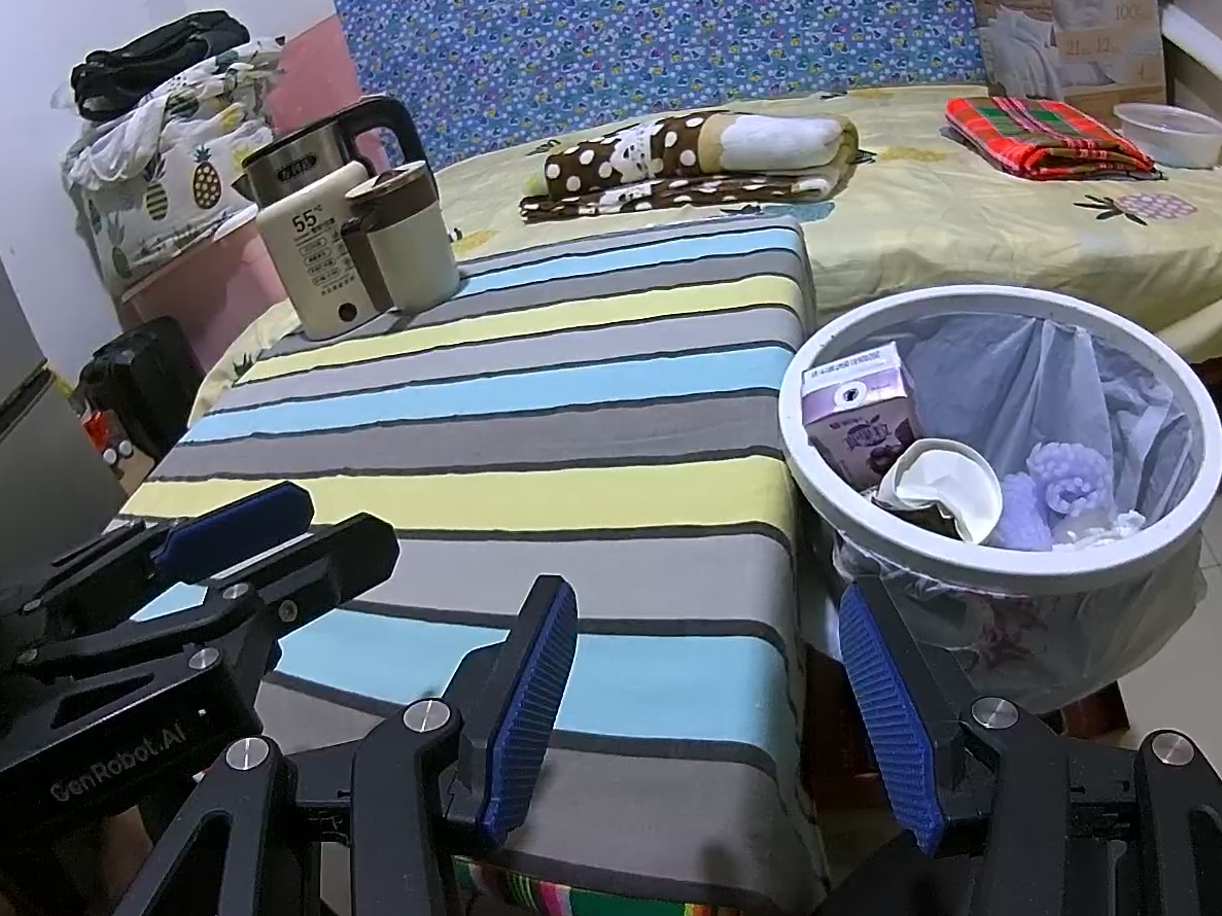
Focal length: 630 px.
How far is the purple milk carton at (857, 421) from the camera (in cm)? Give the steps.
True size ≈ 5.1 cm
Edges: (810, 438), (914, 403)
Apparent size = √((914 - 810)² + (438 - 403)²) = 110 px
Distance = focal length × true size / apparent size = 630 × 5.1 / 110 = 29.2 cm
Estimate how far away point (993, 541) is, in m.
0.234
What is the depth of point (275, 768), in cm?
6.1
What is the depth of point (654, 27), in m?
1.308
